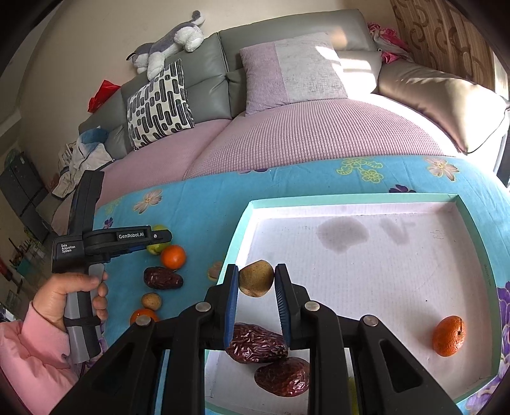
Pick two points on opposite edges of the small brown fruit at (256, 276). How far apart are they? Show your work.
Actual span ≈ 2.4 cm
Endpoints: (256, 261), (256, 297)
Apparent span = 297 - 261 = 36 px
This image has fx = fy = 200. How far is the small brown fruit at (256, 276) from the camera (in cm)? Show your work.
Distance = focal length × actual span / apparent span = 200 × 2.4 / 36 = 13.3 cm
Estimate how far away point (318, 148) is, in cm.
36.0
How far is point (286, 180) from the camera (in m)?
0.306
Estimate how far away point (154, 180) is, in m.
0.519
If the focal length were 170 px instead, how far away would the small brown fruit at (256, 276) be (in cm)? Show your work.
Distance = focal length × actual span / apparent span = 170 × 2.4 / 36 = 11.3 cm
